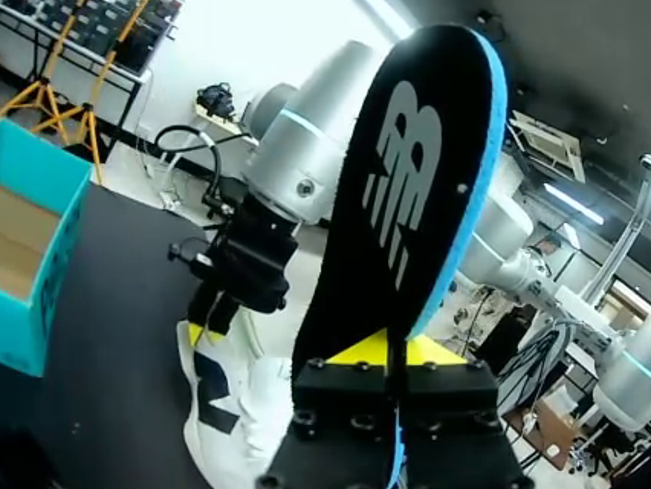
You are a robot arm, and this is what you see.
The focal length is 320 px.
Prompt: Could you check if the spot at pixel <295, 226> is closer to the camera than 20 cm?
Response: No.

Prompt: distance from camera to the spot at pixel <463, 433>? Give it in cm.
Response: 6.4 cm.

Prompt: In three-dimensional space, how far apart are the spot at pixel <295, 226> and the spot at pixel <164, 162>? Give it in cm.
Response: 328.8 cm.

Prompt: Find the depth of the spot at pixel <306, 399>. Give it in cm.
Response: 7.6 cm.

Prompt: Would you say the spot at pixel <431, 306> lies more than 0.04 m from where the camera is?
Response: Yes.

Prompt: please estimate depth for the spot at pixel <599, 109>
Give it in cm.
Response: 273.6 cm.

